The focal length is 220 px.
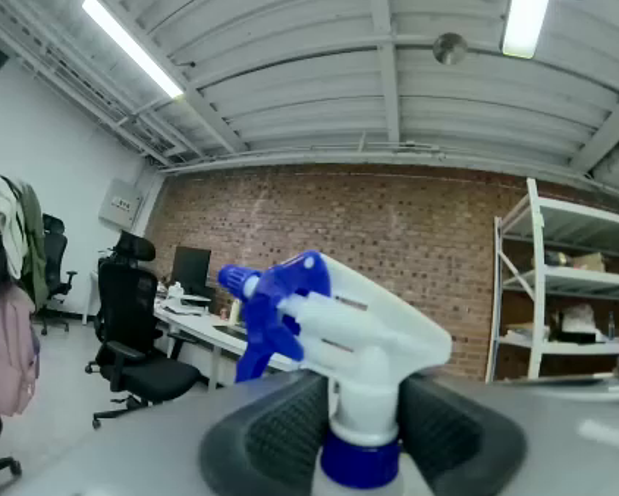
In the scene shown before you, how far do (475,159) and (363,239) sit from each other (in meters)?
1.231

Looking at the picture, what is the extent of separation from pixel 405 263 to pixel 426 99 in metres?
1.433

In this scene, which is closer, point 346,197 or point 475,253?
point 475,253

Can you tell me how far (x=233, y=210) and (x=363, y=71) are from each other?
188.4cm

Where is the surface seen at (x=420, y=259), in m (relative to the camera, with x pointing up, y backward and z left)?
(-0.084, -1.614, -0.878)

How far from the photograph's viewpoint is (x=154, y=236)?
2.983 metres

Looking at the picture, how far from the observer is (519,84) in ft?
3.251

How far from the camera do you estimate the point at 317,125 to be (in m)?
2.223

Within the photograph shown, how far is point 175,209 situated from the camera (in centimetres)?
296.9

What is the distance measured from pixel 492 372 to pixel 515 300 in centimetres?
57.8

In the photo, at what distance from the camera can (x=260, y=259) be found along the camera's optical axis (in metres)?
2.165

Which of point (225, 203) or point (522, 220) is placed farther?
point (225, 203)

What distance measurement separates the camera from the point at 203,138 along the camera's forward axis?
9.194 ft

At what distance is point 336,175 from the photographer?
7.031 feet

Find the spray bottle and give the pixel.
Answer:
(348, 325)

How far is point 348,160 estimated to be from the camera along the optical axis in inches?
84.23

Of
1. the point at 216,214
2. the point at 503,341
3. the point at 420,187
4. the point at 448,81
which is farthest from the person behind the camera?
the point at 216,214

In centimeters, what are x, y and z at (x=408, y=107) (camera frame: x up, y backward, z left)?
(127.5, -166.7, -83.2)
